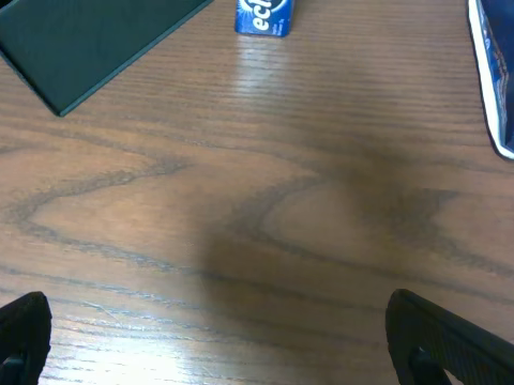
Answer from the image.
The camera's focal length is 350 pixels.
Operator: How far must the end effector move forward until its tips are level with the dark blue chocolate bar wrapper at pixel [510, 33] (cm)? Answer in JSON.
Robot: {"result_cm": 16.5}
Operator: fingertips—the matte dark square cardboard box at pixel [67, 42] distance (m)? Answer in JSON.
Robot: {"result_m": 0.186}
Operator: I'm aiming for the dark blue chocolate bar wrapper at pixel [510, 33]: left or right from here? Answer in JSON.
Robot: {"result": "right"}
